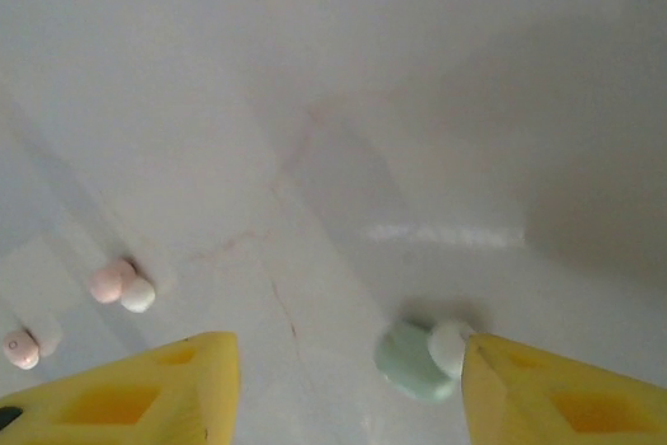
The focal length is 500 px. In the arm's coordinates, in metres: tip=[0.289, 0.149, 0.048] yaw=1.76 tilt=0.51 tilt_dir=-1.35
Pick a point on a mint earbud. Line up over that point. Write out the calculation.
Mint earbud: pixel (421, 359)
Where the gripper would land: (421, 259)
Error right in the image ≈ 0.005 m
Error up in the image ≈ -0.025 m
Image right, in the arm's axes = (cos(yaw), sin(yaw)) = (cos(1.76), sin(1.76)) = (-0.188, 0.982)
Image up, in the arm's axes = (-sin(yaw), cos(yaw)) = (-0.982, -0.188)
Move = error right · image right + error up · image up = 0.005 · (-0.188, 0.982) + (-0.025) · (-0.982, -0.188) = (0.024, 0.010) m
Target = tip + move = (0.289, 0.149) + (0.024, 0.010) = (0.313, 0.159) m
Distance to move = √(0.024² + 0.010²) = 0.026 m
Already lined up (within 0.02 m)? 0.026 ≥ 0.02, so no
